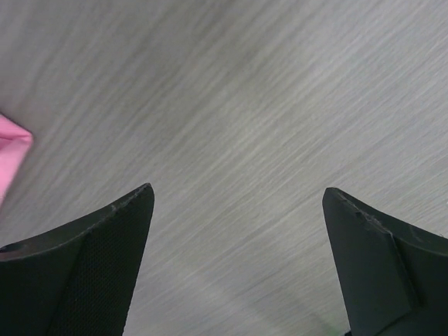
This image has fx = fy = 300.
Along the approach axis only, how far from the fingertips to the cloth at [16, 139] (cm)? 13.1 centimeters
Estimate the left/right move needed to align the gripper with the cloth at [16, 139]. Answer in cm. 23.7 centimeters left
